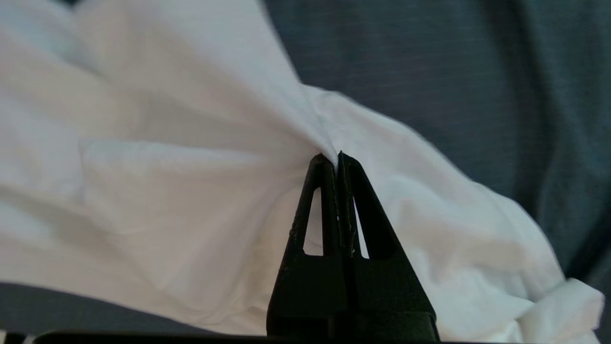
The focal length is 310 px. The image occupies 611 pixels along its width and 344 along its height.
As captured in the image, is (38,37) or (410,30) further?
(410,30)

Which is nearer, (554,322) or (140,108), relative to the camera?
(140,108)

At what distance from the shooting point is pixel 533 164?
245mm

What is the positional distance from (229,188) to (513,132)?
0.723ft

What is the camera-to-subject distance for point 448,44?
8.39 inches

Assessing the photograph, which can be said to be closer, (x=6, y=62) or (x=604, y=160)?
(x=6, y=62)

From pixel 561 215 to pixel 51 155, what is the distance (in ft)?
1.214

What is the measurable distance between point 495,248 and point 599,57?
16.9 cm

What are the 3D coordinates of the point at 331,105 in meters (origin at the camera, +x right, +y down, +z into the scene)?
(0.016, -0.043, 0.197)

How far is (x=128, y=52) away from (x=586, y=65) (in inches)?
12.48

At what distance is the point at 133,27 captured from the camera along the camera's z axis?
0.152 metres

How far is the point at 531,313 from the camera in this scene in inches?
8.83

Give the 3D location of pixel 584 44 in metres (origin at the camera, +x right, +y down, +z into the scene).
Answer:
(0.210, -0.097, 0.226)

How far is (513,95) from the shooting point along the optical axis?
229 mm

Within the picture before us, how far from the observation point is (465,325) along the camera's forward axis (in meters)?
0.202

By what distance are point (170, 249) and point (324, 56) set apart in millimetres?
153

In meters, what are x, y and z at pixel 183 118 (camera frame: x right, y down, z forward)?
(-0.067, -0.030, 0.166)

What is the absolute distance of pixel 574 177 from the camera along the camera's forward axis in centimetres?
25.1

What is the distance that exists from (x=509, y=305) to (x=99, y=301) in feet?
0.918

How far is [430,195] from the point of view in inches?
7.87

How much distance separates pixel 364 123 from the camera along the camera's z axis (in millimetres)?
197
